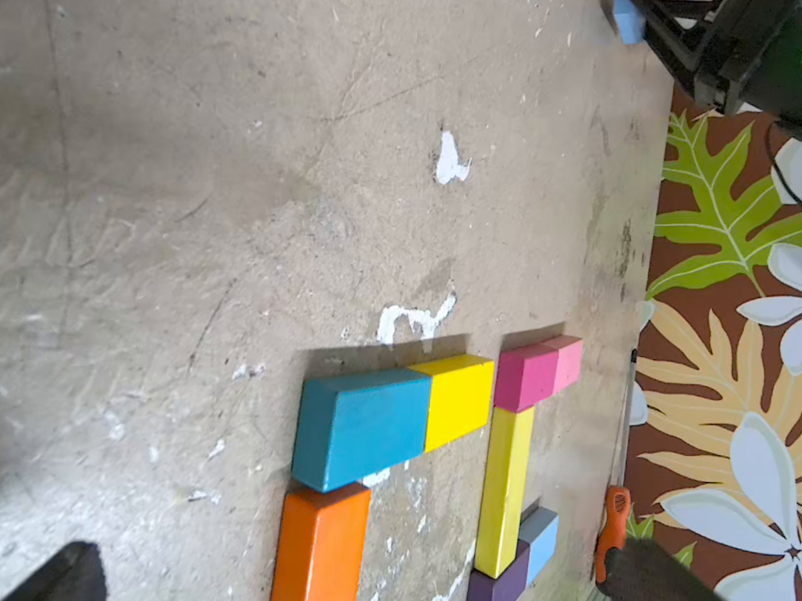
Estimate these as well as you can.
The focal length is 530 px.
**Question:** From the fingertips, how far forward (along the gripper axis) is the grey-blue block at (x=540, y=525)? (Unit: millimeters)
**Answer:** 195 millimetres.

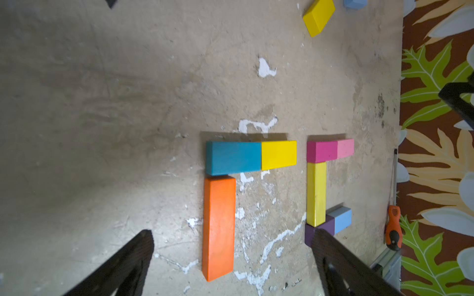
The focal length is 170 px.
**Question:** From the fingertips, how far forward (along the gripper axis) is the orange block at (x=219, y=186)? (Unit: millimeters)
**Answer:** 62 millimetres.

